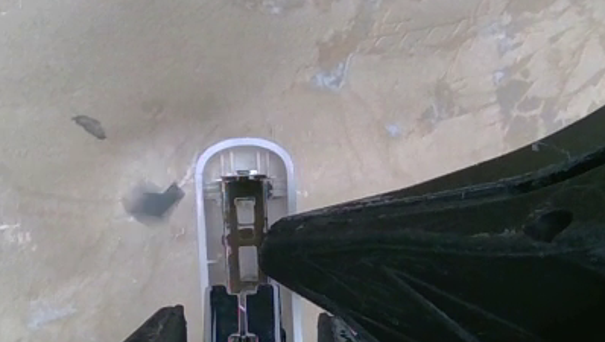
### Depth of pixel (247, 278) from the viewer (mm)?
177 mm

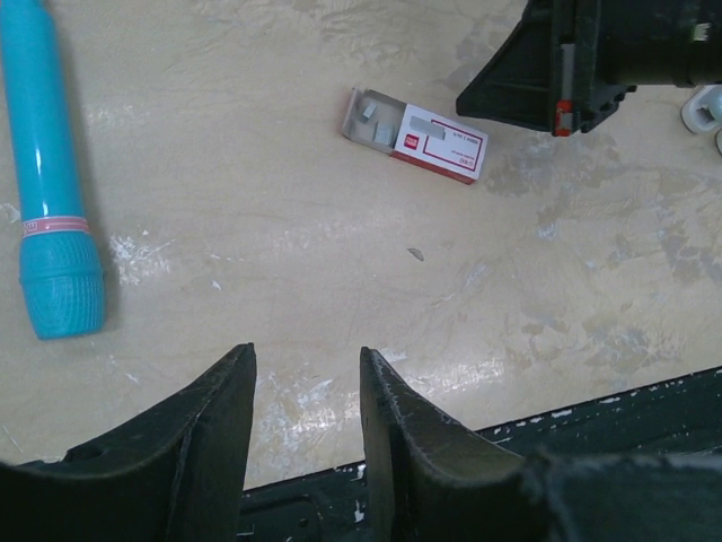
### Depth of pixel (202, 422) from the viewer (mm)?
84 mm

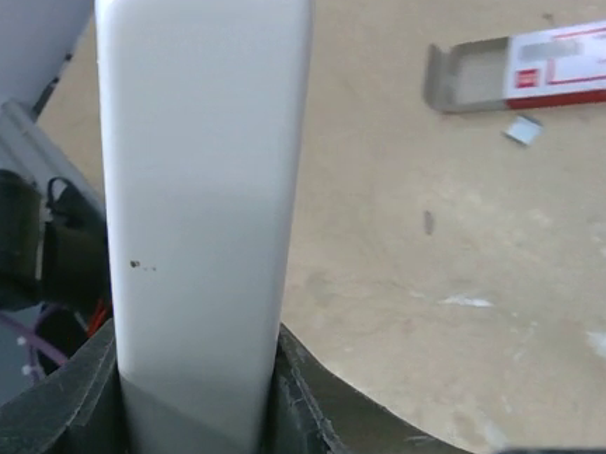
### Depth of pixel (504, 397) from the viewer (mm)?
316 mm

